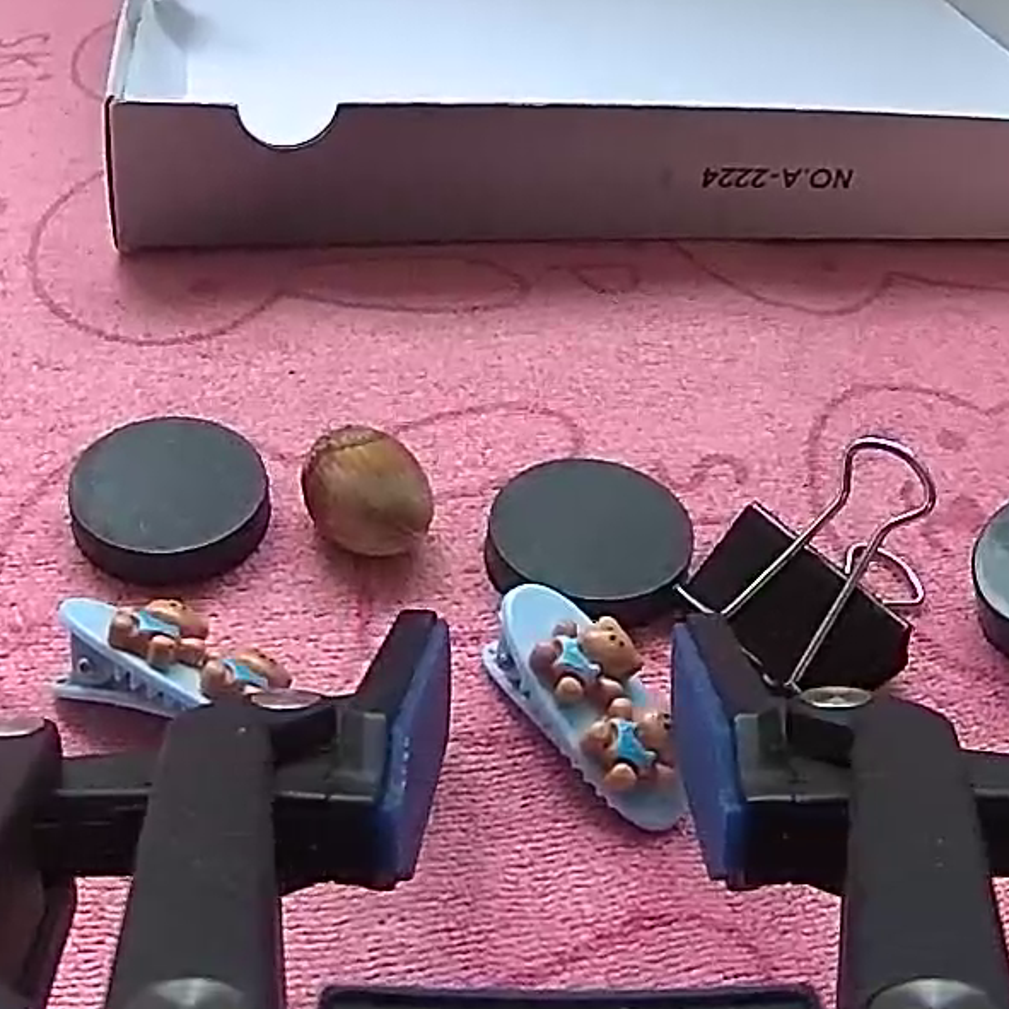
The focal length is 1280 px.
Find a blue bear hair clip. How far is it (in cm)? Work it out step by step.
Location: (562, 664)
Endpoints: (554, 744), (642, 662)
Span in the image = √((642 − 554)² + (744 − 662)²) = 120 px
Real span ≈ 1.7 cm
Depth = focal length × real span / span in the image = 1280 × 1.7 / 120 = 18.1 cm
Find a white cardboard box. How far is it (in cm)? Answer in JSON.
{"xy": [373, 48], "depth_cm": 37.0}
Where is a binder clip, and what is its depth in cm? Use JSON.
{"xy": [810, 627], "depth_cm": 18.6}
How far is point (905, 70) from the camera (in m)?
0.41
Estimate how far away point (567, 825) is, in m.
0.17
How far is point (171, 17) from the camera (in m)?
0.36
